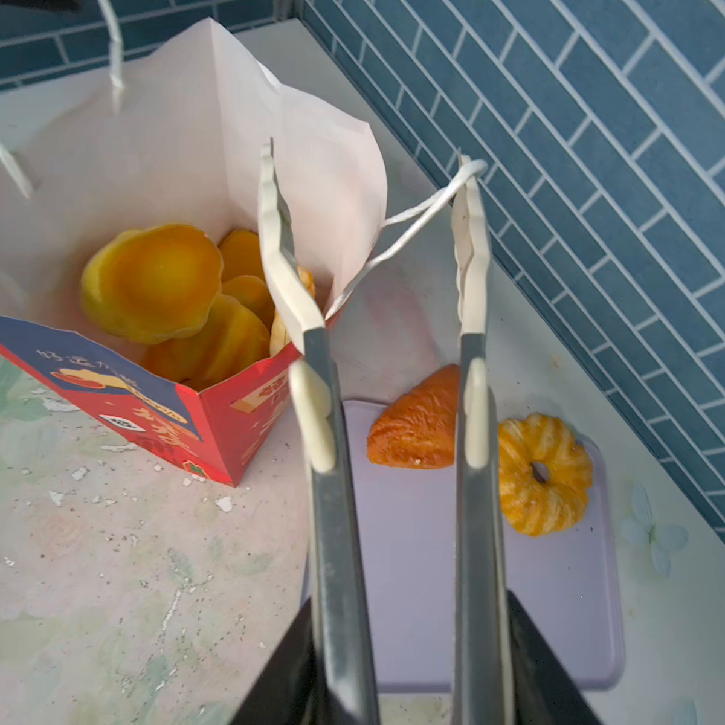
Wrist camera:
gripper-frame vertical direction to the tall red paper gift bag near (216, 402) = down
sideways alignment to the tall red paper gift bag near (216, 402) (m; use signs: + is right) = -0.100
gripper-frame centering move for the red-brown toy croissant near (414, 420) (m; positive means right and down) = [+0.016, +0.149]
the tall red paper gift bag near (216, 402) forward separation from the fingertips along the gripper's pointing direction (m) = 0.133
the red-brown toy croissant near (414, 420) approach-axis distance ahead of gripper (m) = 0.314
